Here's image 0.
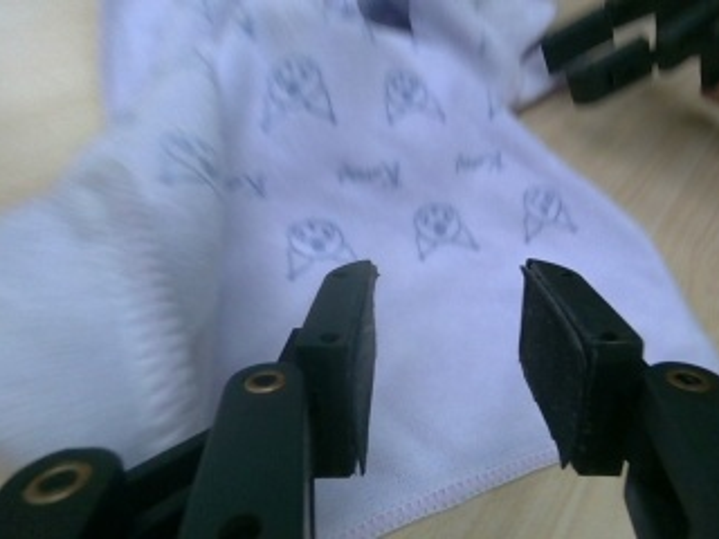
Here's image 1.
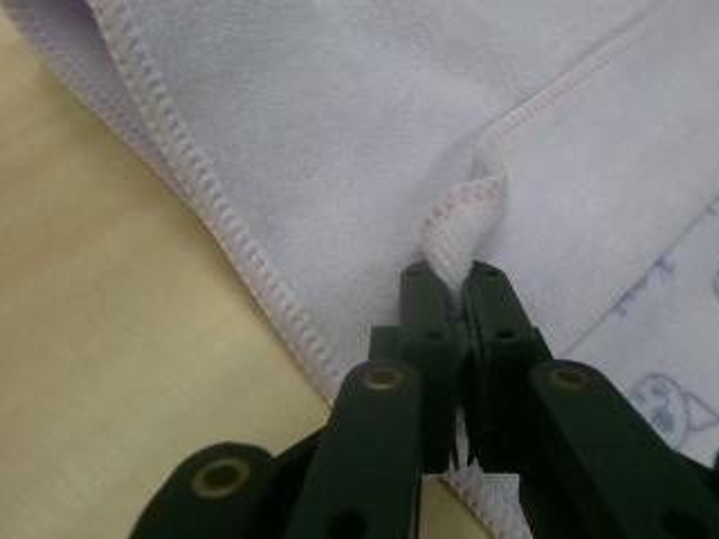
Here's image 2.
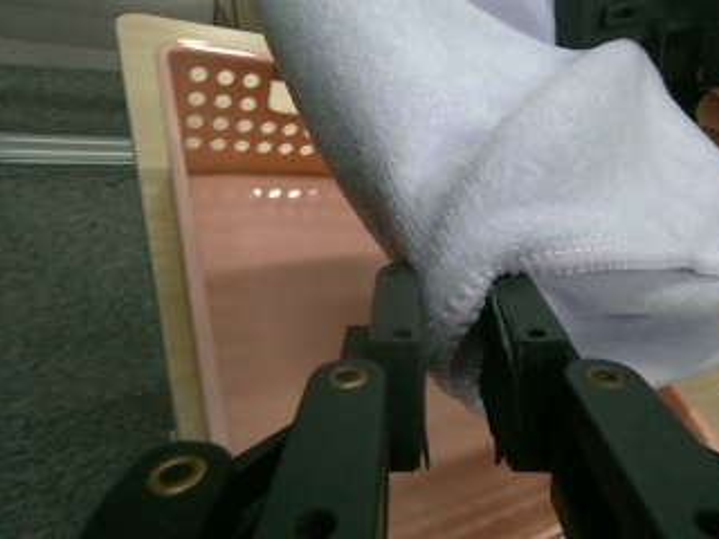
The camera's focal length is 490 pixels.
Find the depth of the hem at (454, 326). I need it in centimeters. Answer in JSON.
{"answer_cm": 9.6}

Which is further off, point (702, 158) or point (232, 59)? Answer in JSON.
{"answer": "point (232, 59)"}

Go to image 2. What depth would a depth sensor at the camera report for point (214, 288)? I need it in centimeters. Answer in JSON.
{"answer_cm": 28.5}

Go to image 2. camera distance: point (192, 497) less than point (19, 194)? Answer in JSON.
{"answer": true}

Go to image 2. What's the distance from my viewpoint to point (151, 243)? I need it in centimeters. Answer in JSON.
{"answer_cm": 28.5}

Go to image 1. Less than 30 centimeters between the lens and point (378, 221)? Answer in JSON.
{"answer": true}

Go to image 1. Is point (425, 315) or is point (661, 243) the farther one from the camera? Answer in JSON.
{"answer": "point (661, 243)"}

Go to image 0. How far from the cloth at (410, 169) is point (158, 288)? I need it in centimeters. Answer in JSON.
{"answer_cm": 13.6}

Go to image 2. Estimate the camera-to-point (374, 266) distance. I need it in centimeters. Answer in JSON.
{"answer_cm": 33.7}

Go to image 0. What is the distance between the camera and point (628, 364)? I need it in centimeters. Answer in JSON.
{"answer_cm": 6.9}

